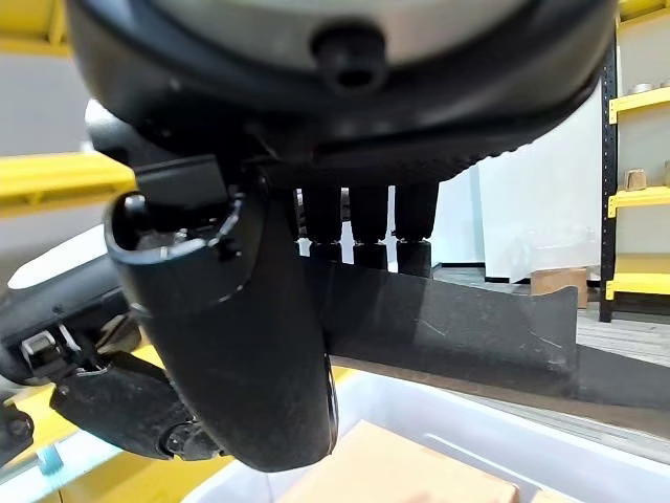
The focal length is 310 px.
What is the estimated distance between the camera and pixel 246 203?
0.193 feet

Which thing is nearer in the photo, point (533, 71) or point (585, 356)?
point (533, 71)

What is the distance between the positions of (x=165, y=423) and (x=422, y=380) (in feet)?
0.454

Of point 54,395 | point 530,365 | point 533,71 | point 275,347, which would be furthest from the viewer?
point 54,395

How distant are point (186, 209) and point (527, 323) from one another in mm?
103

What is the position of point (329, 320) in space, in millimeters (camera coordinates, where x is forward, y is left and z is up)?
(93, 1, -17)

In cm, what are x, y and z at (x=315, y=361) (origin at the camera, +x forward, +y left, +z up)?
(7.7, 0.5, -2.4)

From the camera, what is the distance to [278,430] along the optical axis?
7.6 centimetres

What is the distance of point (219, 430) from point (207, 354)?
0.077 feet

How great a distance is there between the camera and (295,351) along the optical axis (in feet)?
0.233

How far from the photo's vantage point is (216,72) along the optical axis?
0.146 ft

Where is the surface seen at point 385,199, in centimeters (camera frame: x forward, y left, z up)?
(11.4, -1.9, 2.3)

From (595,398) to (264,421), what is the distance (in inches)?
3.71

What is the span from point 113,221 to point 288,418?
0.186 feet

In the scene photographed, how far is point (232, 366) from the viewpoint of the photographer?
0.064 m

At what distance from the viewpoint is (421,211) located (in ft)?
0.375

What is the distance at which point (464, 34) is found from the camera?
42mm

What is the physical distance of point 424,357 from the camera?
0.092 meters

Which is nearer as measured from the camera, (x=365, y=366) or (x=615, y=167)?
(x=365, y=366)

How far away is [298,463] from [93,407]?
0.126 metres

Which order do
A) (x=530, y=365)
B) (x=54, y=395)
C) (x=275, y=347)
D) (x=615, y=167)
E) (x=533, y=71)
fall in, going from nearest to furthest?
(x=533, y=71) < (x=275, y=347) < (x=530, y=365) < (x=54, y=395) < (x=615, y=167)

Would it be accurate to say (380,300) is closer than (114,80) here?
No

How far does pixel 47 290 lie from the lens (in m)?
0.145
